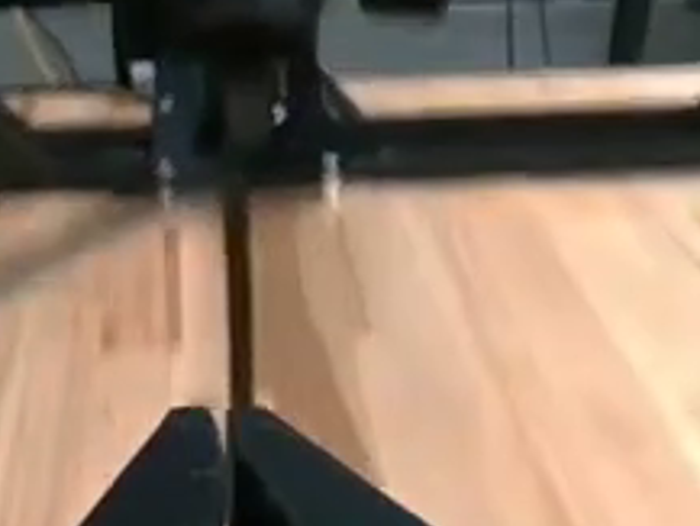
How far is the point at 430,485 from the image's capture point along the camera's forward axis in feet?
1.515

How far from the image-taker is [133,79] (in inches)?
32.25

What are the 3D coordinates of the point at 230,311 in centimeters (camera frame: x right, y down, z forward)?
(-6.6, 2.6, 56.4)

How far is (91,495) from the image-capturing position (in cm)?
43.7

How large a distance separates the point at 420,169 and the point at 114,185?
201 millimetres

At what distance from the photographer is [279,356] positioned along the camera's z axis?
533mm

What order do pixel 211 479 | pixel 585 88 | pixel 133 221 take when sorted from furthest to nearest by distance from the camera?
pixel 585 88
pixel 133 221
pixel 211 479

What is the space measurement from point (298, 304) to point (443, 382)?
0.095 m

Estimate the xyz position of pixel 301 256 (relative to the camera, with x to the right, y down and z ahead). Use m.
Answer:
(-0.031, -0.004, 0.619)

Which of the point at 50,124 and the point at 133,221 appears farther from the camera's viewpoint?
the point at 50,124

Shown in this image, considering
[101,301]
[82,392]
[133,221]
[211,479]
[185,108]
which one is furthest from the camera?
[185,108]

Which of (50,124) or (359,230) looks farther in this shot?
(50,124)

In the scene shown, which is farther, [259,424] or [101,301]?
[101,301]

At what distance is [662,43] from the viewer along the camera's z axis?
3.251m

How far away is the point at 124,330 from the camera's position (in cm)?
54.4

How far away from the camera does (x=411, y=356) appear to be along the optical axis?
0.540 m

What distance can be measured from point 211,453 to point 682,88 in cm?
78.2

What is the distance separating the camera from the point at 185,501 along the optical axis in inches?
3.14

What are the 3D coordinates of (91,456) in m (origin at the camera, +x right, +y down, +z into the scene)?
(-0.116, 0.087, 0.459)

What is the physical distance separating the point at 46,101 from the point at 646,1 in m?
2.064

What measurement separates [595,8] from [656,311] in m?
2.889

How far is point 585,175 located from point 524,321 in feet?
0.596

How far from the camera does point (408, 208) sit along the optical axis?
0.675 m
